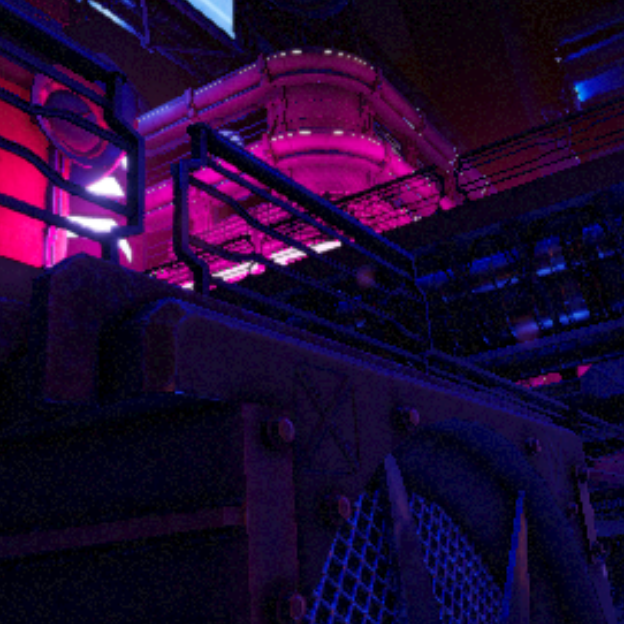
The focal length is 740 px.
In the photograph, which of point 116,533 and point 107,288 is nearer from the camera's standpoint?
point 116,533

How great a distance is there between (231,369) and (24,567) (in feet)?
2.69

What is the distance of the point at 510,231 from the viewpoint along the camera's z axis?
48.3 ft

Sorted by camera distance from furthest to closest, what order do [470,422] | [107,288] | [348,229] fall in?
[348,229]
[470,422]
[107,288]

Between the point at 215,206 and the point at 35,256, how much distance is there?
448 inches

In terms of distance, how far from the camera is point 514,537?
401cm

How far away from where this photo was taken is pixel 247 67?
1509 inches

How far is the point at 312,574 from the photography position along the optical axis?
227cm

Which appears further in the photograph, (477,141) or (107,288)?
(477,141)

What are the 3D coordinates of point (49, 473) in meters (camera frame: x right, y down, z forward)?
(-0.75, 0.48, 2.36)

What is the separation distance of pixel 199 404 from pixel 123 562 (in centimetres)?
48

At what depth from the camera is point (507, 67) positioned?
64.1 metres

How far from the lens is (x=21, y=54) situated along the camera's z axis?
3.42 meters

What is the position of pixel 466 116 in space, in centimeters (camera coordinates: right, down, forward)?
(1463, -1826, 6678)

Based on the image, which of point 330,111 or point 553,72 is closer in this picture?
point 330,111

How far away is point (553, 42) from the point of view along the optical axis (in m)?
68.1

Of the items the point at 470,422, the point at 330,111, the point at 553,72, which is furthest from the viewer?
the point at 553,72

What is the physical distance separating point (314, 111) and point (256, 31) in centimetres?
936

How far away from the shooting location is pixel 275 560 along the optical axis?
210cm

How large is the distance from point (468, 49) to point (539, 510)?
6738cm

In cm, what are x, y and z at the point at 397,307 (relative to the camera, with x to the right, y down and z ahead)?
(209, -12, 1713)

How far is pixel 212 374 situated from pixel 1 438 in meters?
0.69

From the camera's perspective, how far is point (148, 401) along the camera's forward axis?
82.0 inches
